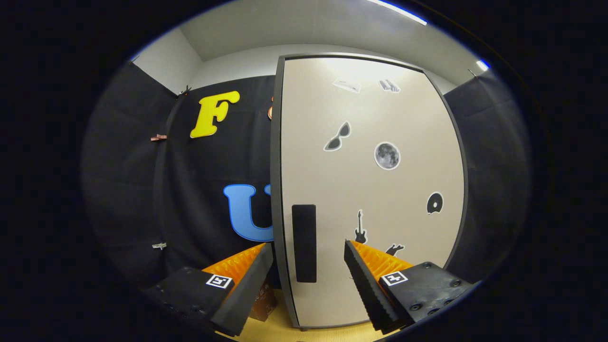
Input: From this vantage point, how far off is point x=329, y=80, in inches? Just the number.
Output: 9.1
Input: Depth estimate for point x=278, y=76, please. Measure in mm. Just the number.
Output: 277
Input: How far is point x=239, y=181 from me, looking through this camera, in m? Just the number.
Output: 0.641
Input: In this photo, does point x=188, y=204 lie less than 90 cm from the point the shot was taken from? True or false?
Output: True
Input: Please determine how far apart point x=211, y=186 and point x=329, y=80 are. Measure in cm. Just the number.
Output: 68.1
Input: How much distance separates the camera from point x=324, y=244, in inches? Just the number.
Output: 8.3
